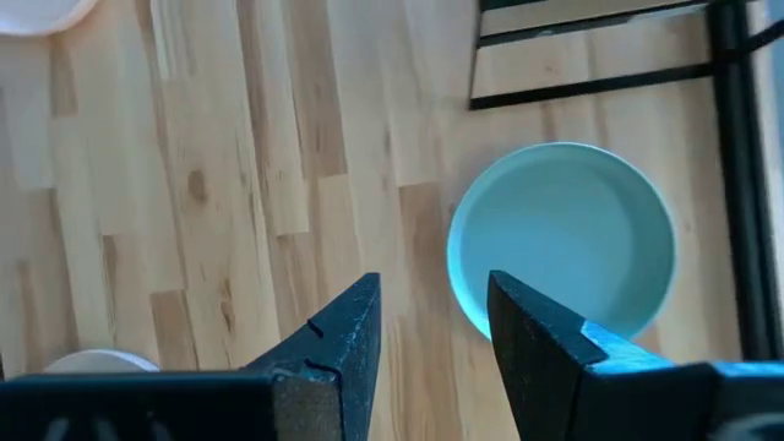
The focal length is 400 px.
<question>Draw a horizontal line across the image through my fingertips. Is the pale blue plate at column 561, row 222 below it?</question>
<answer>No.</answer>
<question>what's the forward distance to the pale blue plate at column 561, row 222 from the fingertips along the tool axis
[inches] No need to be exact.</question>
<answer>Around 9 in to go.</answer>
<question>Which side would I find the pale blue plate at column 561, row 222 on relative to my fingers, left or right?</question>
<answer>For the pale blue plate at column 561, row 222, it's right.</answer>
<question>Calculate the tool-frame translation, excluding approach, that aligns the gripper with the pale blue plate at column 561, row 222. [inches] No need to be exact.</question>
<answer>Shift 5 in to the right and 3 in down.</answer>
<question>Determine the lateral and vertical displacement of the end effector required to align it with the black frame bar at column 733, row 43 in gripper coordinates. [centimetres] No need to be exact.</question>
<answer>To line the gripper up with the black frame bar at column 733, row 43 in its own frame, it should move 25 cm to the right and 8 cm up.</answer>
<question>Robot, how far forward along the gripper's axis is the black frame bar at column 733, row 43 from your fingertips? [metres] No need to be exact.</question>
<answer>The black frame bar at column 733, row 43 is 0.25 m ahead.</answer>
